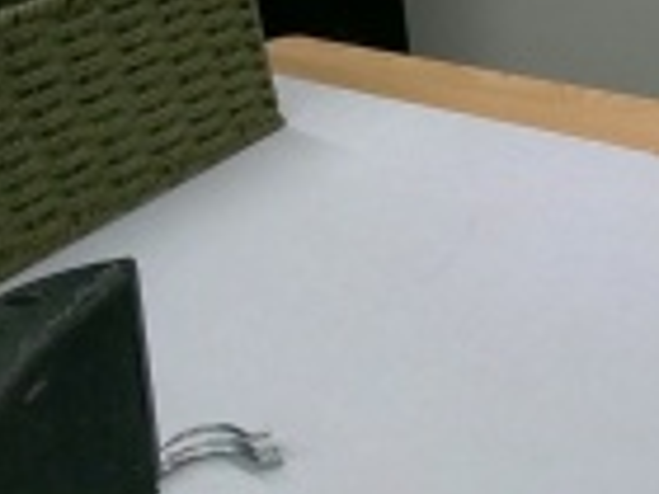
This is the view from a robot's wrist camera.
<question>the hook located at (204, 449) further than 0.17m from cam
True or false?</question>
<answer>True.</answer>
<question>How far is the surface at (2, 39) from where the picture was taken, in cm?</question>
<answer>50.4cm.</answer>
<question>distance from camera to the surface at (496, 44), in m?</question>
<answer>1.856m.</answer>
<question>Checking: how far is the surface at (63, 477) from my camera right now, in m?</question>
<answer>0.084m.</answer>
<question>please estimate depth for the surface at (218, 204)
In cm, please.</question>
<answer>55.7cm.</answer>
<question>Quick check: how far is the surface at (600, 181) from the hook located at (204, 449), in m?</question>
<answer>0.231m.</answer>
